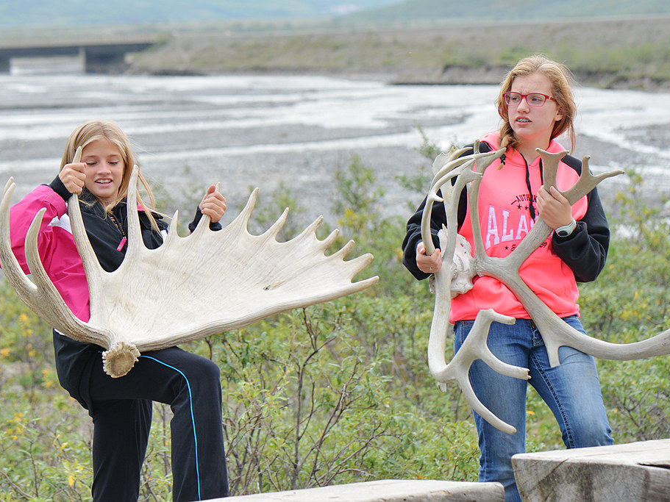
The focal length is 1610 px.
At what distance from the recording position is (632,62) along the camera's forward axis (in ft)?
253

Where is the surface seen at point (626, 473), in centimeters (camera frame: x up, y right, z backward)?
(-66, 86, -477)

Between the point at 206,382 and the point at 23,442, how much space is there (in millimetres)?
5018

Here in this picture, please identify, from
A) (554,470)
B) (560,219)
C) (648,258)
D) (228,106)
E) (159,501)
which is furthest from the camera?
(228,106)

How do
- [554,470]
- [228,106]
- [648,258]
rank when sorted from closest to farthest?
1. [554,470]
2. [648,258]
3. [228,106]

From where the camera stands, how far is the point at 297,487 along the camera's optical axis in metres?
8.42

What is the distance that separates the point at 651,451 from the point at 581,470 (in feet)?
0.75

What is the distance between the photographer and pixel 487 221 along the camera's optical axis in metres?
6.45

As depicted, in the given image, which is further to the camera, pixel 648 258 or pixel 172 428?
pixel 648 258

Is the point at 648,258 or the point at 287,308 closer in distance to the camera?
the point at 287,308

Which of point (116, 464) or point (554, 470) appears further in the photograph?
point (116, 464)

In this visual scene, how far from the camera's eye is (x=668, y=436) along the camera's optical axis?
9.70 meters

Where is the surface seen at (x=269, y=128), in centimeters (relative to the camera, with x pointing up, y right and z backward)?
(365, -196, -4824)

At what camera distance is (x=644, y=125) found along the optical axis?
44.4 m

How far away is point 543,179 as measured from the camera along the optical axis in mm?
6080

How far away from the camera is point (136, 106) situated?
65757 millimetres

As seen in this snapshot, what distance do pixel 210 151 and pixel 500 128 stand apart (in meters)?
33.5

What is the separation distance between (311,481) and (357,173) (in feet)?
37.5

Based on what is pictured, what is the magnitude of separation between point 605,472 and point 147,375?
75.2 inches

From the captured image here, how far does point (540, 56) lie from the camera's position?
271 inches

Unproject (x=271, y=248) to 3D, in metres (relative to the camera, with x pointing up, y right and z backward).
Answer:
(0.01, -0.29, -7.32)

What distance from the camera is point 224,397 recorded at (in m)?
9.53

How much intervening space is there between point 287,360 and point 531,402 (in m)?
2.63
